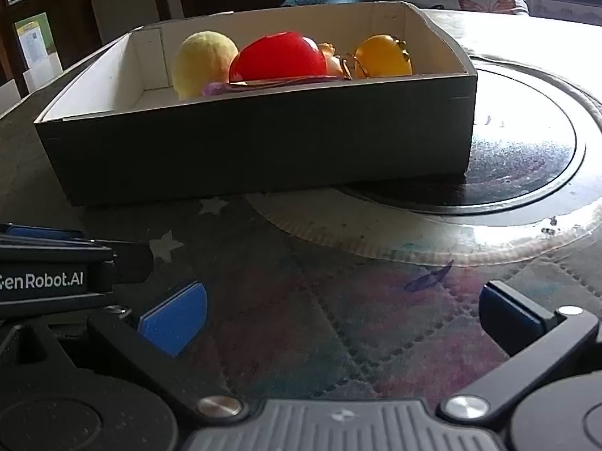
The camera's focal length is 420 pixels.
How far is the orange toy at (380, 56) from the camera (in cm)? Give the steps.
Real size ≈ 3.6 cm
Opposite edges: (353, 57), (408, 55)
Size in the image = √((408 − 353)² + (57 − 55)²) = 55 px
Distance from the camera = focal length × real size ÷ size in the image = 420 × 3.6 ÷ 55 = 27.5 cm
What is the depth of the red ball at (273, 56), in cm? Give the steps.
Real size ≈ 5.2 cm
Opposite edges: (235, 59), (321, 53)
Size in the image = √((321 − 235)² + (59 − 53)²) = 86 px
Distance from the camera = focal length × real size ÷ size in the image = 420 × 5.2 ÷ 86 = 25.4 cm
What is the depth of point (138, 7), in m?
2.325
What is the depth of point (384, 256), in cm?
21.5
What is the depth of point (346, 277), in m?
0.205
